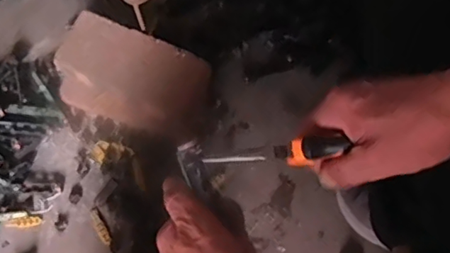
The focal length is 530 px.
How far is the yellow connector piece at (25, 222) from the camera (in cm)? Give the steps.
Edges: (3, 224), (42, 218)
Actual size ~ 6.3 cm
Size in pixels = sqrt((42 - 3)**2 + (224 - 218)**2) = 39 px
Depth = focal length * actual size / size in pixels = 530 * 6.3 / 39 = 85.6 cm
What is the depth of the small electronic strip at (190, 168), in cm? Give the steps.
Edges: (188, 142), (200, 195)
Actual size ~ 3.7 cm
Size in pixels = sqrt((200 - 188)**2 + (195 - 142)**2) = 54 px
Depth = focal length * actual size / size in pixels = 530 * 3.7 / 54 = 36.3 cm
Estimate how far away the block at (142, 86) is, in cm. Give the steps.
Edges: (56, 51), (206, 111)
Actual size ~ 25.6 cm
Size in pixels = sqrt((206 - 56)**2 + (111 - 51)**2) = 162 px
Depth = focal length * actual size / size in pixels = 530 * 25.6 / 162 = 83.8 cm
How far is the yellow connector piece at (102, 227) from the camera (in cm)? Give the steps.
Edges: (93, 208), (109, 247)
Actual size ~ 6.7 cm
Size in pixels = sqrt((109 - 93)**2 + (247 - 208)**2) = 42 px
Depth = focal length * actual size / size in pixels = 530 * 6.7 / 42 = 84.5 cm
